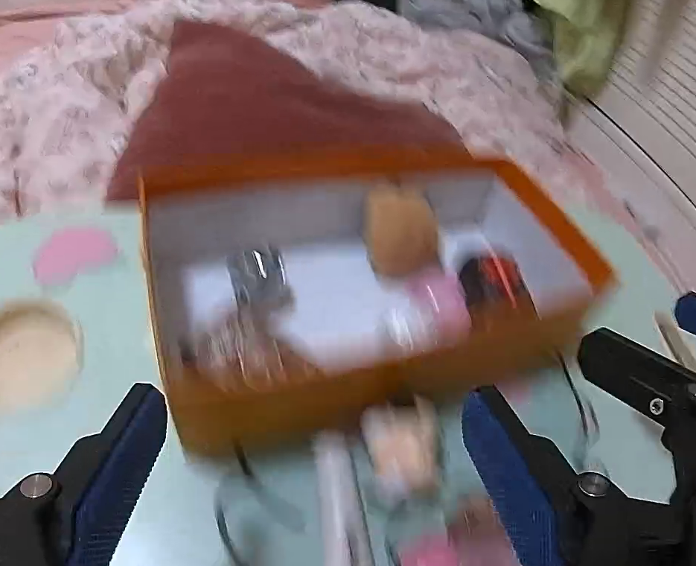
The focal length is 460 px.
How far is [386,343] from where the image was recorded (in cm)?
25.3

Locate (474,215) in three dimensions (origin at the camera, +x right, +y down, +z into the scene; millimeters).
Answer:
(94, -49, 329)

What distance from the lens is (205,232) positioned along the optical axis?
0.248 meters

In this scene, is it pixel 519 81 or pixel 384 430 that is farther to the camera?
pixel 519 81

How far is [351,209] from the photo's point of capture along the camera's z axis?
0.280 metres

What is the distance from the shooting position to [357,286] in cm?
27.8

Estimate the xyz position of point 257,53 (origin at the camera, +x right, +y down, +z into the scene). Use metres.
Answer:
(-0.080, -0.212, 0.381)

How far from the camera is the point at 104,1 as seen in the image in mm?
971

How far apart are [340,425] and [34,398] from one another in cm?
15.6

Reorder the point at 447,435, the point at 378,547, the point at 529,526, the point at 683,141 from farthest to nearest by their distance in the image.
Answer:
1. the point at 683,141
2. the point at 447,435
3. the point at 378,547
4. the point at 529,526

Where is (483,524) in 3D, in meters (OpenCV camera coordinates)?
(0.061, 0.106, 0.176)

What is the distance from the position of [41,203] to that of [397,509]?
1.521 ft

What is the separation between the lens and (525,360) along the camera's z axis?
245 millimetres

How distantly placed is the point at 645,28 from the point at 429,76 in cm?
50.0

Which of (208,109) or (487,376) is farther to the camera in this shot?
(208,109)

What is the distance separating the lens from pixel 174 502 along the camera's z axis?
17.2 cm

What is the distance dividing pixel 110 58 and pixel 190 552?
0.712m

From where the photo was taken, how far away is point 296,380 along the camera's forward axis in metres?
0.157

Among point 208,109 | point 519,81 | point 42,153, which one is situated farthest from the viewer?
point 519,81

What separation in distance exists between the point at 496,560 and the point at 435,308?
147 mm

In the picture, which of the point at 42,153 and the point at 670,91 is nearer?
the point at 42,153

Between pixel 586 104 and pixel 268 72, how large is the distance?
0.861 m

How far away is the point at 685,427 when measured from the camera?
92 millimetres
